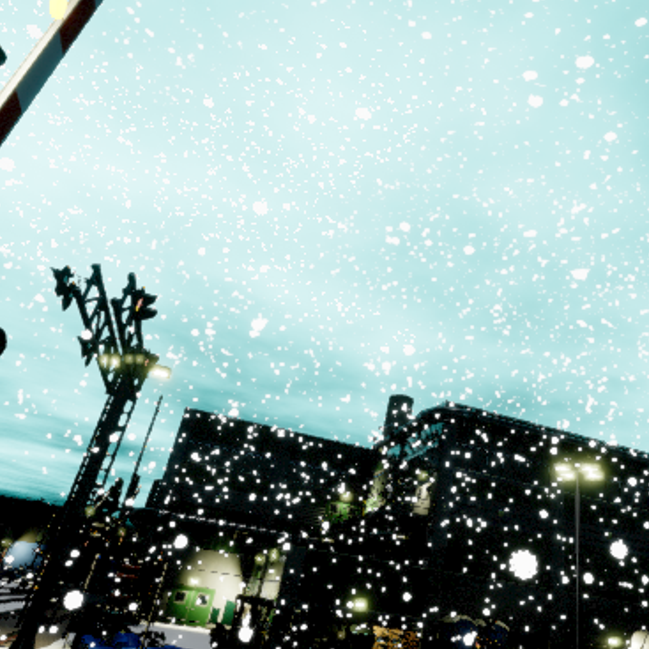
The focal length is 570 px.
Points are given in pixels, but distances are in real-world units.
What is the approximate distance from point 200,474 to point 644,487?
33.3 m

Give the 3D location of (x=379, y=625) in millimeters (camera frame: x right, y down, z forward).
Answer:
(3245, 16064, 30364)

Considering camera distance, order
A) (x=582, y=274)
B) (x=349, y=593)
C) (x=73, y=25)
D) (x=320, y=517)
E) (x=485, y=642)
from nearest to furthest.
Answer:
1. (x=73, y=25)
2. (x=582, y=274)
3. (x=485, y=642)
4. (x=349, y=593)
5. (x=320, y=517)

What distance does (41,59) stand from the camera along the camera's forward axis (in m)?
4.33

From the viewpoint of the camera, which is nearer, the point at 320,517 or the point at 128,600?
the point at 128,600

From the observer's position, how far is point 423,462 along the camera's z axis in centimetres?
3784

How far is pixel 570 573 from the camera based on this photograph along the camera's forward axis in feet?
109

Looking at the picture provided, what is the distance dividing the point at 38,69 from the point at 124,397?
17.0 meters

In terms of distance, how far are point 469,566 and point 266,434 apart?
2183cm

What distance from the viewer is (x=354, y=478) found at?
49.3 metres

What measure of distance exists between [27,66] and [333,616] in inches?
1122

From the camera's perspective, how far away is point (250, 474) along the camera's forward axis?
4761 centimetres

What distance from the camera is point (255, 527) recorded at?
44943 mm

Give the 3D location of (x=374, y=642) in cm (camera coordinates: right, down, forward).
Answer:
(279, 1600, 2863)

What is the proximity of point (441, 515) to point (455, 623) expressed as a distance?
5752mm

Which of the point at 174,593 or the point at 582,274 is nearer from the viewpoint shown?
the point at 582,274

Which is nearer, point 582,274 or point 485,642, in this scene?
point 582,274

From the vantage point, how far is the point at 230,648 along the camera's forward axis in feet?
98.1

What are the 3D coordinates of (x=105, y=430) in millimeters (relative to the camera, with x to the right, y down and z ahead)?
(-6685, 3402, 19627)

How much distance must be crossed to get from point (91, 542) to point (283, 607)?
46.4 ft

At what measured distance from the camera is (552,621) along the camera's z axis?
3177 centimetres

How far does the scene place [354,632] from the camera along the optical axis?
95.5ft

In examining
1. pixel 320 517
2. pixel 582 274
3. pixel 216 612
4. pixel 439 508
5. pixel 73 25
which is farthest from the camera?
pixel 320 517
